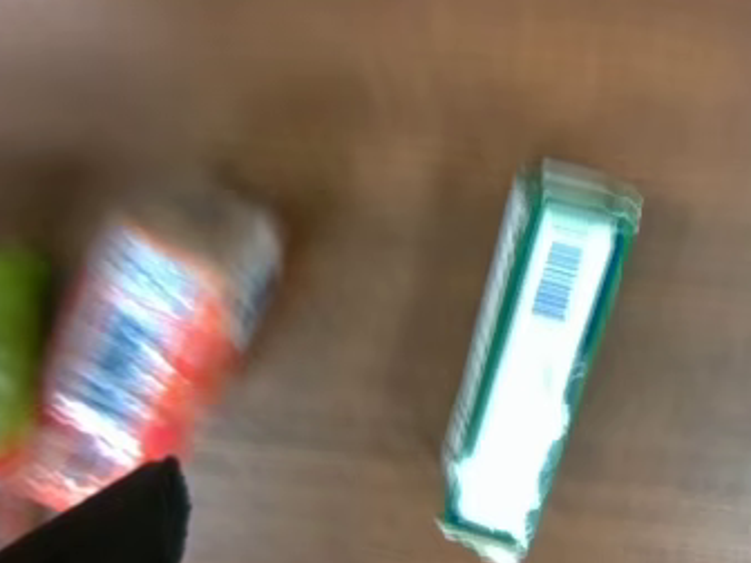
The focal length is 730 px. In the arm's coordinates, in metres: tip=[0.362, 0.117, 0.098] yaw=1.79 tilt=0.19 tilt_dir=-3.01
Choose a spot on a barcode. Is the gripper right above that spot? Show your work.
Barcode: pixel (562, 260)
Where the gripper would land: (468, 262)
Gap right in the image ≈ 0.022 m
Gap up in the image ≈ 0.010 m
Image right, in the arm's axes = (cos(yaw), sin(yaw)) = (cos(1.79), sin(1.79)) = (-0.217, 0.976)
Image up, in the arm's axes = (-sin(yaw), cos(yaw)) = (-0.976, -0.217)
Move = gap right × image right + gap up × image up = 0.022 × (-0.217, 0.976) + 0.010 × (-0.976, -0.217) = (-0.015, 0.019) m
Goal = tip + move = (0.362, 0.117) + (-0.015, 0.019) = (0.347, 0.136) m
Distance to move = √((-0.015)² + 0.019²) = 0.024 m
Lined up (within 0.02 m)? 0.024 ≥ 0.02, so no
